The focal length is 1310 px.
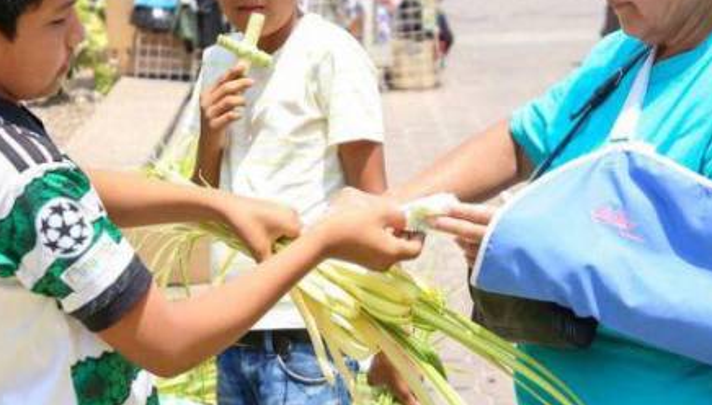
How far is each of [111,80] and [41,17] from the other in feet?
29.4

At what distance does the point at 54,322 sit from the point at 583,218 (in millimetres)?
718

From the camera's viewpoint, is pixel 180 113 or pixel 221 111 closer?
pixel 221 111

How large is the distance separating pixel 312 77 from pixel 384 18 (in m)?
8.09

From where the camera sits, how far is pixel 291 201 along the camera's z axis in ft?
8.84

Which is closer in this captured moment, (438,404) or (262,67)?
(438,404)

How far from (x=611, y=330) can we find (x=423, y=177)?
0.52m

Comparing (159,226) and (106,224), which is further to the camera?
(159,226)

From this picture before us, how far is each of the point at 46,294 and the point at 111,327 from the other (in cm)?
9

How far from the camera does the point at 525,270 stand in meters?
1.83

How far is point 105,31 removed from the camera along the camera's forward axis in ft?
35.5

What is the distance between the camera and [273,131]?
2712mm

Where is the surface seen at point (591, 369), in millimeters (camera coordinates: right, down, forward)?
(346, 248, 1995)

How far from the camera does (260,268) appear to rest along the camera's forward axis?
5.79 ft

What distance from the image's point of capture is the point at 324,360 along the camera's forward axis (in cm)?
228

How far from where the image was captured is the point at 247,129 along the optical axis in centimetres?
276

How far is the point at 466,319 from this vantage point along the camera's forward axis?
87.7 inches

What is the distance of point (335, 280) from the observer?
7.47 feet

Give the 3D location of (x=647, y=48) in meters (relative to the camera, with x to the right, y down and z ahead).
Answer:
(0.45, -0.24, 2.11)

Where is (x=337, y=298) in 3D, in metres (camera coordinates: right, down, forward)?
(-0.03, 0.16, 2.27)

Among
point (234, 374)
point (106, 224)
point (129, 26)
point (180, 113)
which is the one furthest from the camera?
point (129, 26)

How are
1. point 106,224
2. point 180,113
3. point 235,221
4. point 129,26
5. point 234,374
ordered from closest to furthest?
point 106,224, point 235,221, point 234,374, point 180,113, point 129,26

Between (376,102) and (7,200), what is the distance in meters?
1.20
